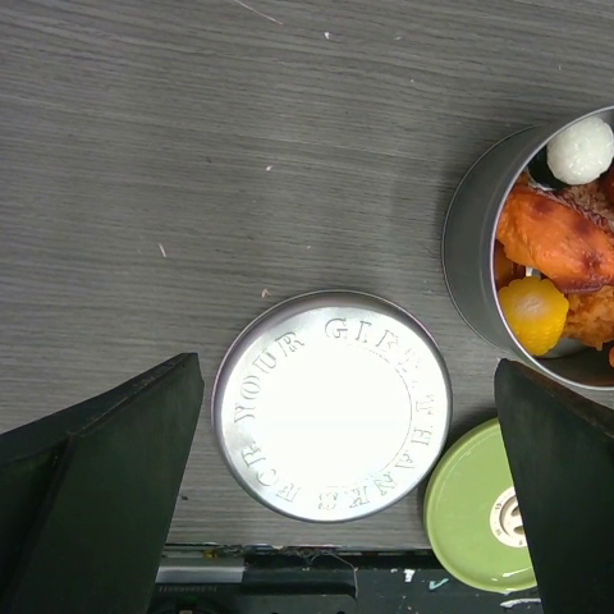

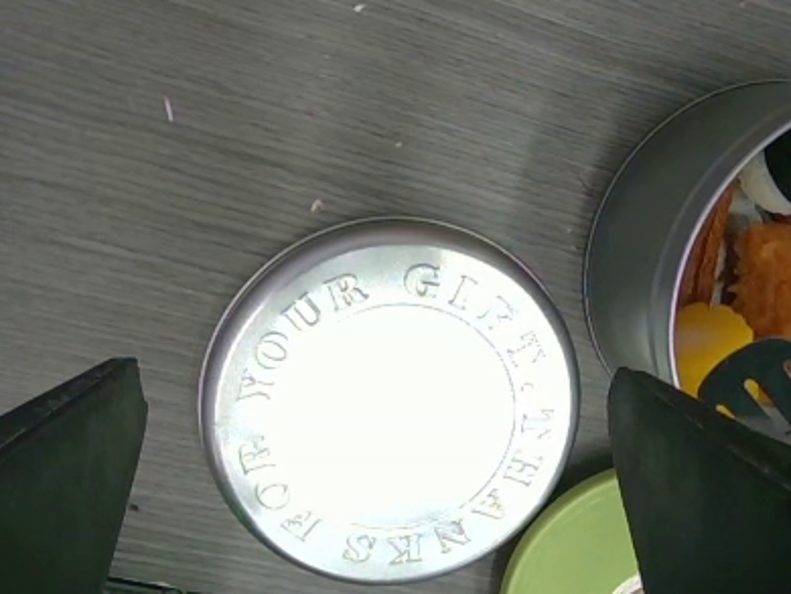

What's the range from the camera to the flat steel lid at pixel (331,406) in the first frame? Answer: 27.1 cm
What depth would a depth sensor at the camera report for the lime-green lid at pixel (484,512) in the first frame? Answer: 30.2 cm
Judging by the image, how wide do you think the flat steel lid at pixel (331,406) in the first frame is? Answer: 13.0 cm
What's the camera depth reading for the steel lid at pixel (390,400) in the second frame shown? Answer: 27.0 cm
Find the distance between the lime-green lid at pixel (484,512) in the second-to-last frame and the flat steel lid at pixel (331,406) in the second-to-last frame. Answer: 11.9 cm
